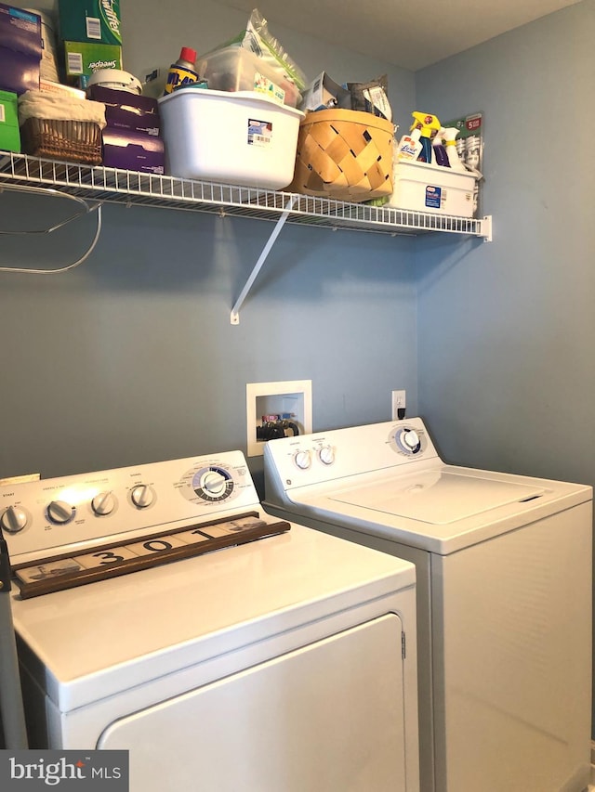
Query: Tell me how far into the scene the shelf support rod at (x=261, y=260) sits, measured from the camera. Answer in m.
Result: 2.583
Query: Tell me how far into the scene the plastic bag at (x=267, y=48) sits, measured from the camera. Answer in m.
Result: 2.280
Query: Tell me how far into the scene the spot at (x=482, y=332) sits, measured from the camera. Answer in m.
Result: 2.963
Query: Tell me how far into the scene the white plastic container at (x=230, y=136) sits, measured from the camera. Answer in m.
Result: 2.164
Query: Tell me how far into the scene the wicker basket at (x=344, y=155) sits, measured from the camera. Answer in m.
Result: 2.342
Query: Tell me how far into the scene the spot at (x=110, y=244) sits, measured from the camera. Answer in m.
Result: 2.420
